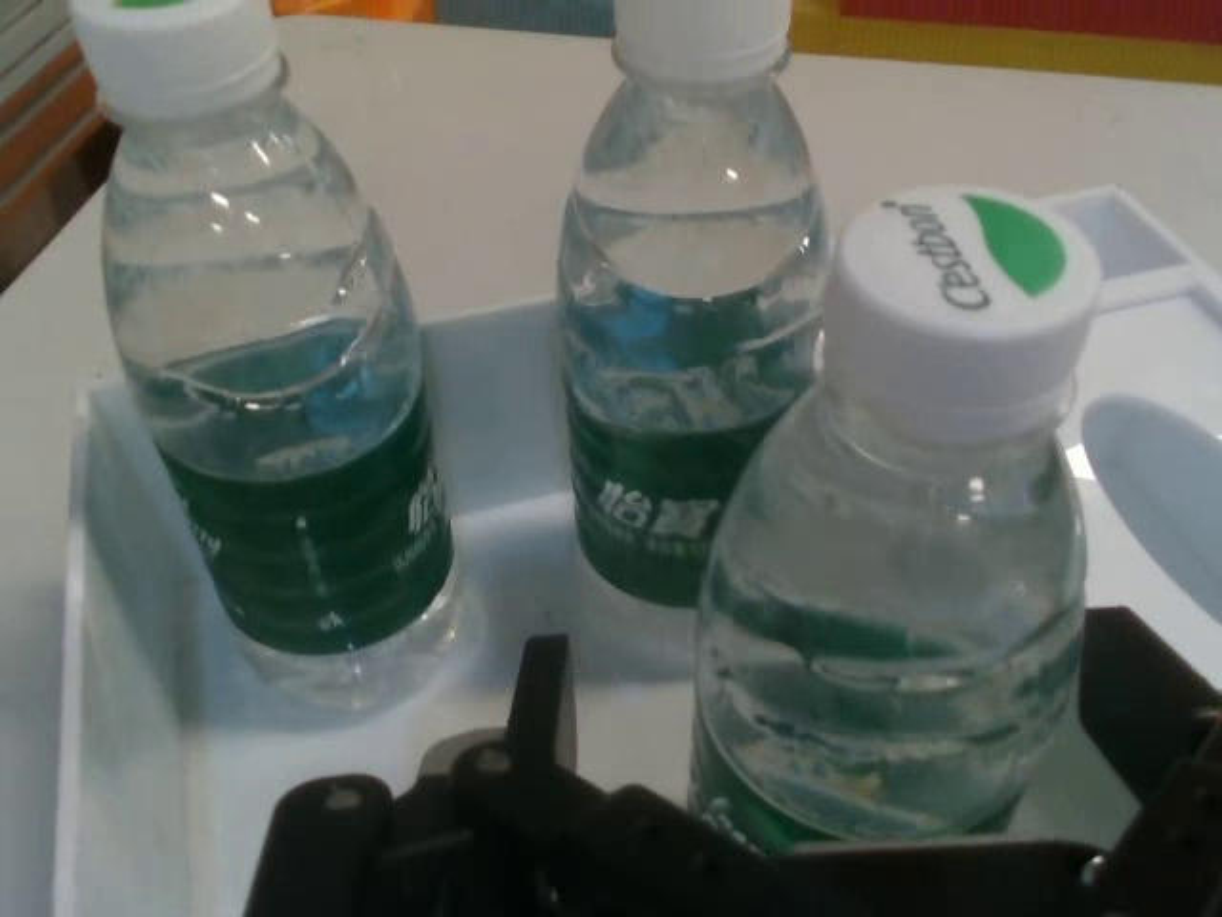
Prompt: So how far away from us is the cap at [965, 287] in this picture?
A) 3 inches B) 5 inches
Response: B

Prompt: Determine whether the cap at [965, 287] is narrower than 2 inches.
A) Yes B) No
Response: A

